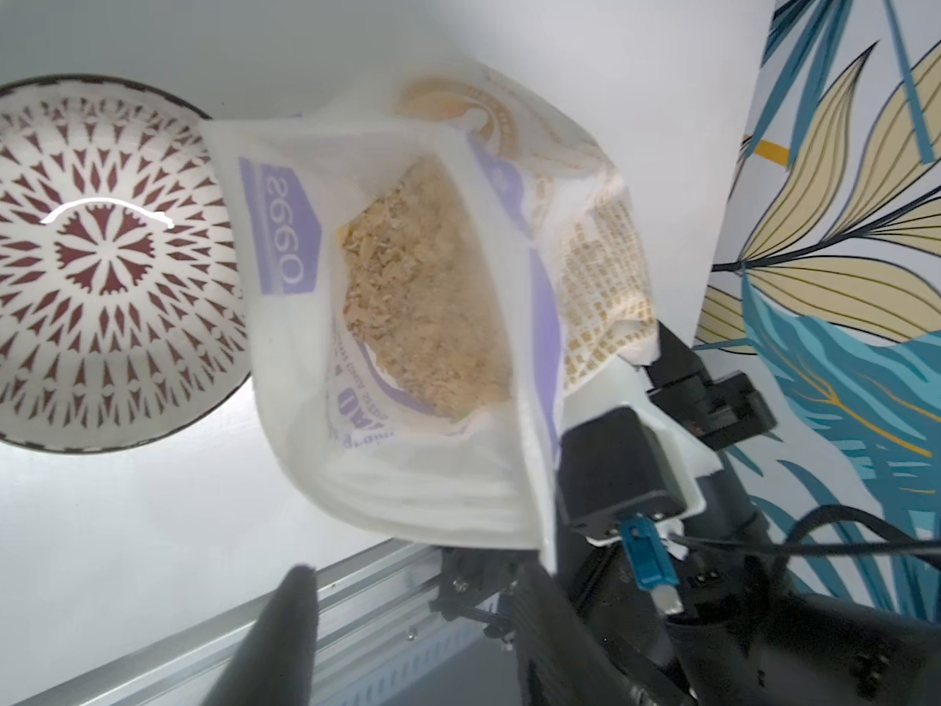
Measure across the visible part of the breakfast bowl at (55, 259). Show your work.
Real span ≈ 10.8 cm
Opposite edges: (23, 81), (77, 453)
Span in the image = √((77 − 23)² + (453 − 81)²) = 376 px
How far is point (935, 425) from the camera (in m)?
0.467
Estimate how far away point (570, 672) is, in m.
0.068
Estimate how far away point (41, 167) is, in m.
0.174
